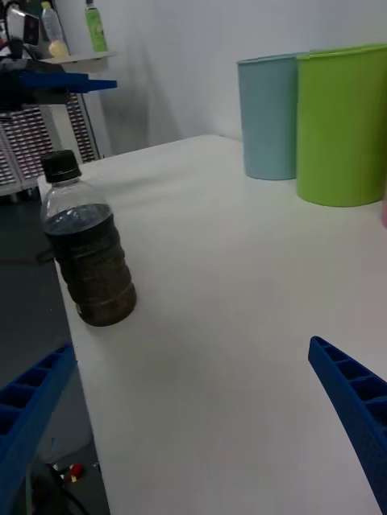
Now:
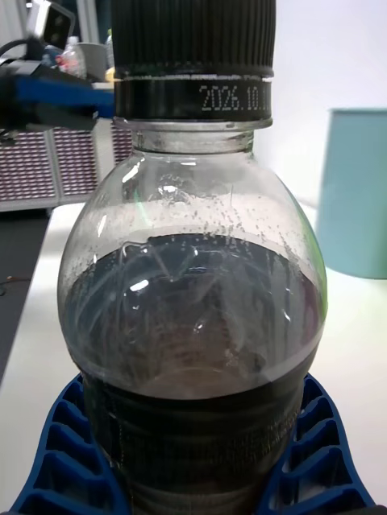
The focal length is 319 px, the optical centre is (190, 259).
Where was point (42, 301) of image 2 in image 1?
hidden
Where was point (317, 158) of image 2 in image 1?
hidden
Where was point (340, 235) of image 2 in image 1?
[258, 151]
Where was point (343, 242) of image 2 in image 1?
[261, 156]
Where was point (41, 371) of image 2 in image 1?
hidden
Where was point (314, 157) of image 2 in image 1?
hidden
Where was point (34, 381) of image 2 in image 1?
hidden
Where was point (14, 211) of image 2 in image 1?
out of view
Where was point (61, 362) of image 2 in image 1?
hidden
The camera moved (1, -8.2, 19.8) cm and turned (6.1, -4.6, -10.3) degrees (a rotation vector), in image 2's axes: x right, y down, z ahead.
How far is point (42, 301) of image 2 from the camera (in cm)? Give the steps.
Match in image 1: hidden, so can't triangulate
Depth ≈ 41.4 cm
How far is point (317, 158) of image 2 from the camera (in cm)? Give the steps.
Match in image 1: hidden, so can't triangulate
Depth ≈ 70.1 cm
